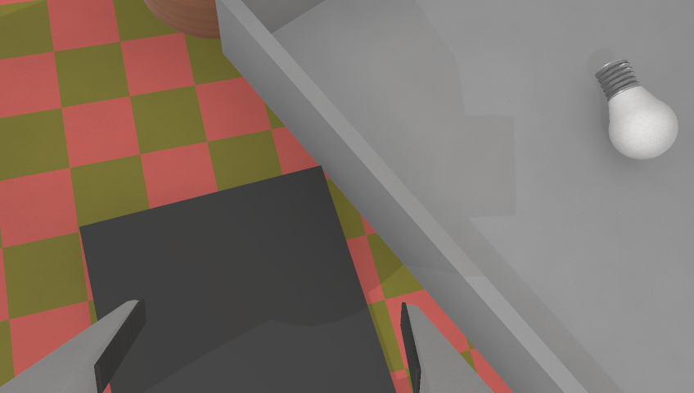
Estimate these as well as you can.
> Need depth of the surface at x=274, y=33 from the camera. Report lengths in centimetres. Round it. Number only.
24
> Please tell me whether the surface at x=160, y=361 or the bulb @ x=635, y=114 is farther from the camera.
bulb @ x=635, y=114
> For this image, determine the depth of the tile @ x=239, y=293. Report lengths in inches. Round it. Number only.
8
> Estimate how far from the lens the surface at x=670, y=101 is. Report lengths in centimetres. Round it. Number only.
25
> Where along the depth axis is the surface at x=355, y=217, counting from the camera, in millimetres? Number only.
219
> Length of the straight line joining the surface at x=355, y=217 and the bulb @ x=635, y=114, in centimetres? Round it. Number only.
12
